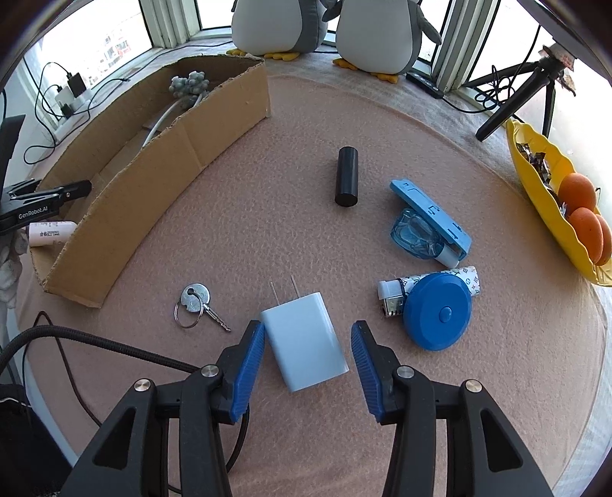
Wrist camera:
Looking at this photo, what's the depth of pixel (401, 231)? ~15.0 cm
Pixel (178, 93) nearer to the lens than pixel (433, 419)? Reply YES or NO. NO
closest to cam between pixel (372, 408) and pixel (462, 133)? pixel (372, 408)
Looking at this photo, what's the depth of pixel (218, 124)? ~15.8 cm
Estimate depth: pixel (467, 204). ~17.8 cm
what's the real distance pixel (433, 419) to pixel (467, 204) ~19.6 cm
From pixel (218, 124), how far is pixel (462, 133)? ~28.4 cm
